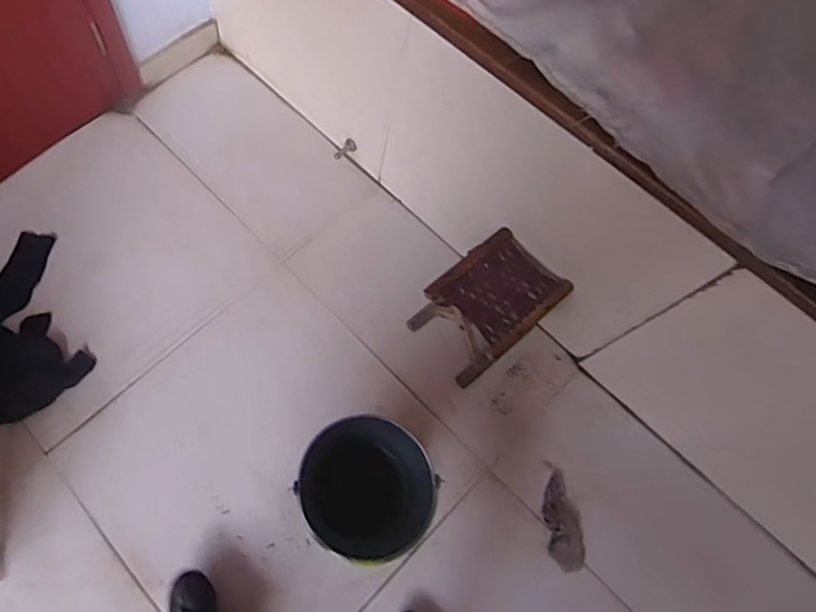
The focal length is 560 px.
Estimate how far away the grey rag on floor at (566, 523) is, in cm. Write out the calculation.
Edges: (552, 464), (569, 572)
Actual span ≈ 27.4 cm
Span in the image = √((569 − 552)² + (572 − 464)²) = 109 px
Distance from the camera = focal length × actual span ÷ span in the image = 560 × 27.4 ÷ 109 = 140.8 cm
